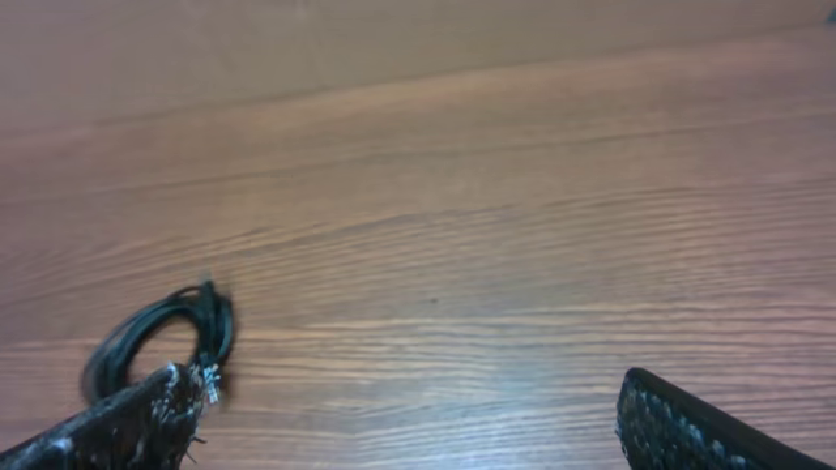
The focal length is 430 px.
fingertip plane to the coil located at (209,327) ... 9.1 in
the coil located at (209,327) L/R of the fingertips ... left
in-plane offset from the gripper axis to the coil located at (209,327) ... left 7.1 in and down 6.2 in
